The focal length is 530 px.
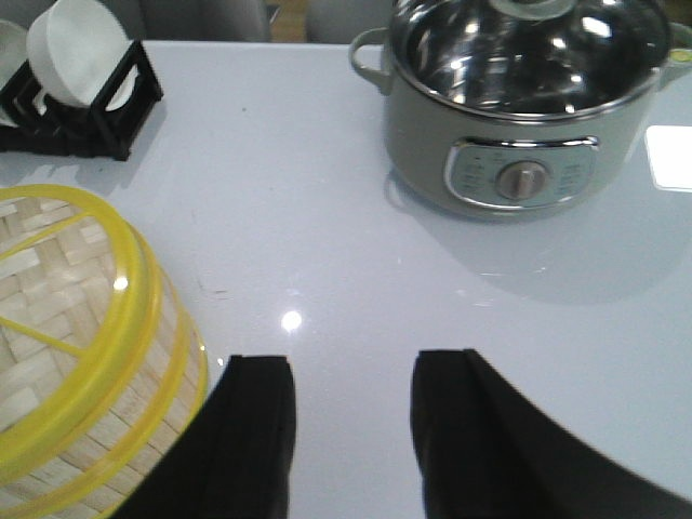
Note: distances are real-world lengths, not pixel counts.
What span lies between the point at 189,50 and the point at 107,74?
6.37 inches

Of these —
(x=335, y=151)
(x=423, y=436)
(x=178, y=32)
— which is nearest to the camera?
(x=423, y=436)

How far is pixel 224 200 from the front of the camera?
22.65 inches

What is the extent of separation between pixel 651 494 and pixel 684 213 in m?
0.545

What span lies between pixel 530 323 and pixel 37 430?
14.63 inches

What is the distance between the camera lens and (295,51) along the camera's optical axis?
0.724m

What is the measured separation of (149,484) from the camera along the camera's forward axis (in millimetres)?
74

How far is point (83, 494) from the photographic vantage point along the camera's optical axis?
35.0 cm

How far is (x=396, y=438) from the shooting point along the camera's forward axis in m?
0.413

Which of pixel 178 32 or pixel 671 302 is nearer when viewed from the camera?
pixel 671 302

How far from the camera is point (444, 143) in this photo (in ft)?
1.485

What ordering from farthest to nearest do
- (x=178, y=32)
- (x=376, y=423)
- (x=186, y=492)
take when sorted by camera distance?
1. (x=178, y=32)
2. (x=376, y=423)
3. (x=186, y=492)

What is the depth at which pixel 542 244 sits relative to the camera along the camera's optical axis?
51.0 cm

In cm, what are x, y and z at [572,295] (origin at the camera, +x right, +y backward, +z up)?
(20.4, -47.6, -4.3)

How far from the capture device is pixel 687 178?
54.6 cm

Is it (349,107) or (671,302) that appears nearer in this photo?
(671,302)

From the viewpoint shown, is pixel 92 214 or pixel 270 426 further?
pixel 92 214

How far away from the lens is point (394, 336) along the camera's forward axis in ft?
1.525

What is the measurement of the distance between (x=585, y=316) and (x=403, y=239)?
0.176 m

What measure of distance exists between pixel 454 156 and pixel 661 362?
0.236 m

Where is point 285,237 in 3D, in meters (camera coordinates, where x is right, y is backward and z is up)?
(-0.057, -0.539, 0.010)

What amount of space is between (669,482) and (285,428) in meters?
0.403

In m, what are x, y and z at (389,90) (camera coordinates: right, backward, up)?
(0.043, -0.490, 0.144)
